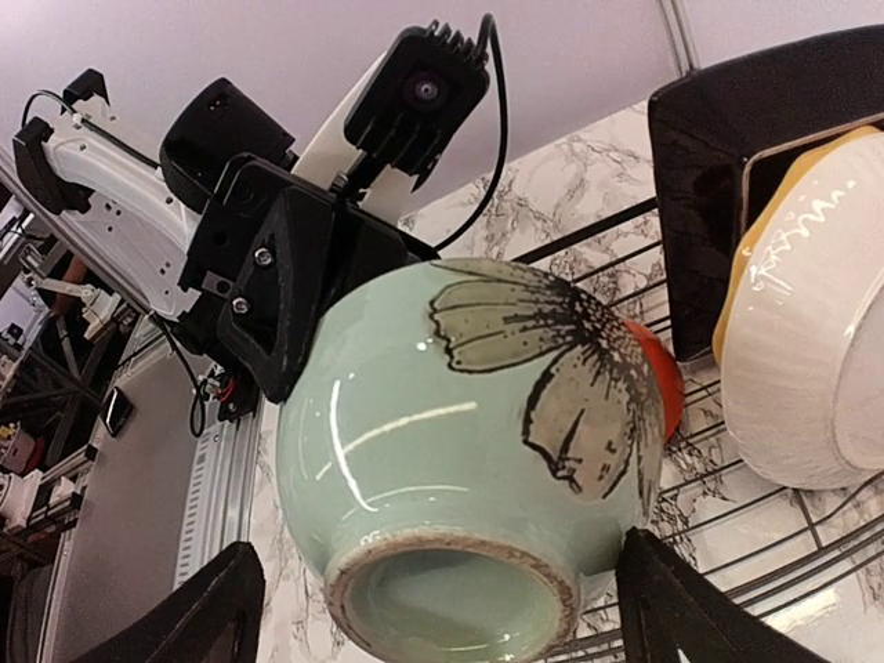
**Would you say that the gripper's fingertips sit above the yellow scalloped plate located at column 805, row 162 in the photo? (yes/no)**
No.

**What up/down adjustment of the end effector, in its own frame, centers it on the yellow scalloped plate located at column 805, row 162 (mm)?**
In the gripper's own frame, the vertical correction needed to align with the yellow scalloped plate located at column 805, row 162 is 83 mm up.

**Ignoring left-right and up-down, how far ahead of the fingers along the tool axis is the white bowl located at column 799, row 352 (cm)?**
Still 7.6 cm.

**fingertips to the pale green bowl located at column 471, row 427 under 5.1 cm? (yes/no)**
Yes

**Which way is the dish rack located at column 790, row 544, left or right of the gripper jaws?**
That's right.

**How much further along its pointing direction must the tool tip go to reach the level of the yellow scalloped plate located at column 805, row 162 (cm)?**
Roughly 11.2 cm ahead of the tips.

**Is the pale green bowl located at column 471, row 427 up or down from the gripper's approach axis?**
In the gripper's own frame, pointing straight at the pale green bowl located at column 471, row 427 requires the gripper to move up.

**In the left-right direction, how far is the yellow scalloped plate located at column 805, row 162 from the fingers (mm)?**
For the yellow scalloped plate located at column 805, row 162: 165 mm right.

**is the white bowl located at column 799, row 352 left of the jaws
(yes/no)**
No

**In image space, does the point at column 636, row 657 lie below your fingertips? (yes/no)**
Yes.

